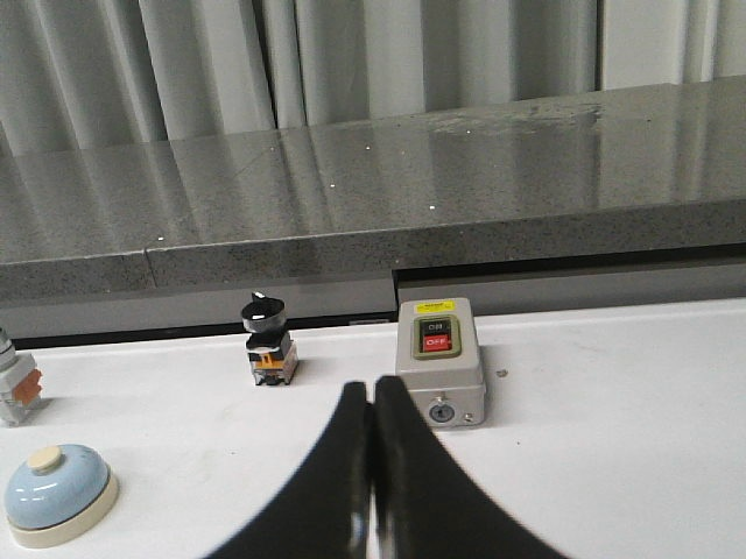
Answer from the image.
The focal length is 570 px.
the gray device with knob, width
I'd estimate 0.056 metres.
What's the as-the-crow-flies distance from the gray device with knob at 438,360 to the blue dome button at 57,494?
Just about 0.245 metres.
